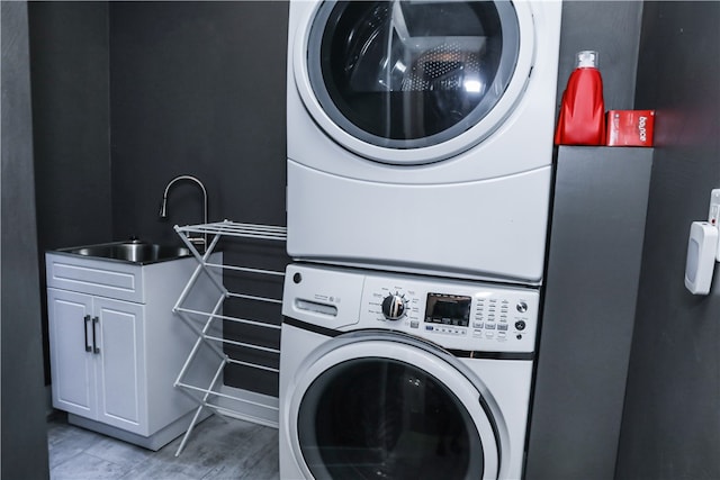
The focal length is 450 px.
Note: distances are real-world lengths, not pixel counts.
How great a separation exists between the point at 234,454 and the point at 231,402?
1.19 feet

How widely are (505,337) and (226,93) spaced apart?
1789mm

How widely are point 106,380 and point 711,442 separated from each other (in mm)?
2147

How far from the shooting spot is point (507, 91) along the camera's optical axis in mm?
1169

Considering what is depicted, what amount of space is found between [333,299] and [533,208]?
63 centimetres

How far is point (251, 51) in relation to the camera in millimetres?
2182

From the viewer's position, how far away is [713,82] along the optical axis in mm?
920

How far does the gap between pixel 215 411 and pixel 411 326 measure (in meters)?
1.38

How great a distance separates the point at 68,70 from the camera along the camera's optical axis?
233cm

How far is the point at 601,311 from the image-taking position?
128 cm

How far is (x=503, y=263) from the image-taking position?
125cm

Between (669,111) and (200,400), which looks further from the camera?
(200,400)

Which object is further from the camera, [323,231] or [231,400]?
[231,400]

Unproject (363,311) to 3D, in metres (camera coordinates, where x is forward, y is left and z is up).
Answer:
(1.33, -0.01, -0.21)

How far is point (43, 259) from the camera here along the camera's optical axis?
2246mm

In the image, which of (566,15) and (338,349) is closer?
(338,349)

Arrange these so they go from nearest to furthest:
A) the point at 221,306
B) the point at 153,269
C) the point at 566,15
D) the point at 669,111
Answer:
the point at 669,111, the point at 566,15, the point at 153,269, the point at 221,306

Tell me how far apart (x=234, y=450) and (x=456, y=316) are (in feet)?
4.56

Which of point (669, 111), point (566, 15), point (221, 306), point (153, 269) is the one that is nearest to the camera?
point (669, 111)

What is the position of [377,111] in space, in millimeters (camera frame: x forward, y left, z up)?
(1325, -51, 376)

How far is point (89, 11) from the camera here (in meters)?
2.41

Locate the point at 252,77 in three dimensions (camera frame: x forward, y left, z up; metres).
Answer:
(2.19, 0.52, 0.79)

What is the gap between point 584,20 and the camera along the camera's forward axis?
5.32ft
